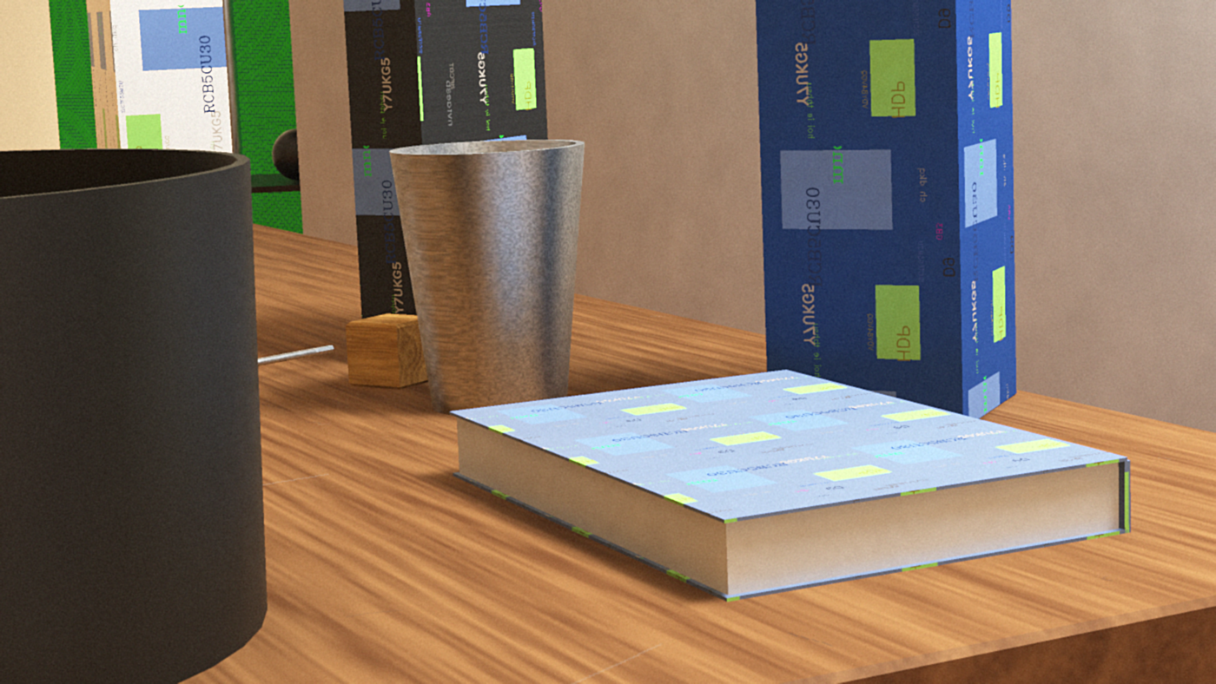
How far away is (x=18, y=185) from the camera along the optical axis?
64.0cm

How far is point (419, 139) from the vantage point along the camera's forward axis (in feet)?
3.054

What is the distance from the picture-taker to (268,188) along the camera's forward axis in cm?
282.3

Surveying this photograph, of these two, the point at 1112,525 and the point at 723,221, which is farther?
the point at 723,221

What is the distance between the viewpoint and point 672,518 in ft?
1.941

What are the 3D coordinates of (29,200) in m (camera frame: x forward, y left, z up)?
(0.471, 0.121, 0.030)

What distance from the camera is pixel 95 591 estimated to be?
49.3 centimetres

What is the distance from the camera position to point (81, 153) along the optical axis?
0.632m

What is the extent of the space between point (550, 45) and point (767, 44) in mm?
1044

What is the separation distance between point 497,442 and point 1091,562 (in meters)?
0.195

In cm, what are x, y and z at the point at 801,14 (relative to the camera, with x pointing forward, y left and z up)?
(77.0, -6.6, 11.2)

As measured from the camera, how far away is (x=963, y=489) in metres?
0.595

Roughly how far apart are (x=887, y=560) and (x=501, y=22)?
451mm

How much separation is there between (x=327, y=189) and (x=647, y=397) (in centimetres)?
160.2

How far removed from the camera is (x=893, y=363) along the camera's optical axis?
2.543ft

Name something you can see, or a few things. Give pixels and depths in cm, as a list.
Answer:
- cup (492,265): 81.6 cm

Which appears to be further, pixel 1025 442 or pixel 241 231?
pixel 1025 442

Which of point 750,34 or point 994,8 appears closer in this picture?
point 994,8
